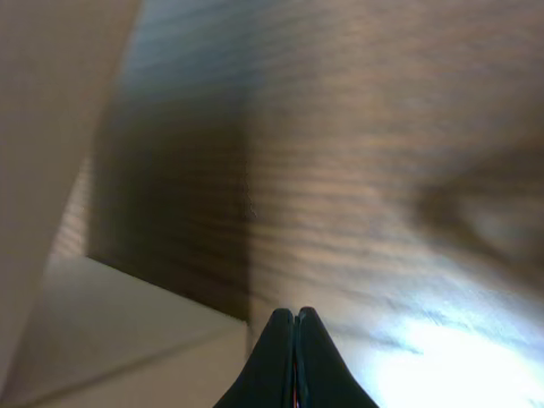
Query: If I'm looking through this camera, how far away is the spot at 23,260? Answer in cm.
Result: About 10.3cm.
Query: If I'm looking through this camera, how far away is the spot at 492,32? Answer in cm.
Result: About 10.3cm.
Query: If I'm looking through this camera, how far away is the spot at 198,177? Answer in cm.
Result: About 19.9cm.
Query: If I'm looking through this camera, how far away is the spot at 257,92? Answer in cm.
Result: About 16.9cm.
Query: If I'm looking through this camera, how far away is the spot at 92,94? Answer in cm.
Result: About 11.0cm.
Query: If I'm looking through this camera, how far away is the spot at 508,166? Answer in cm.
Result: About 10.1cm.
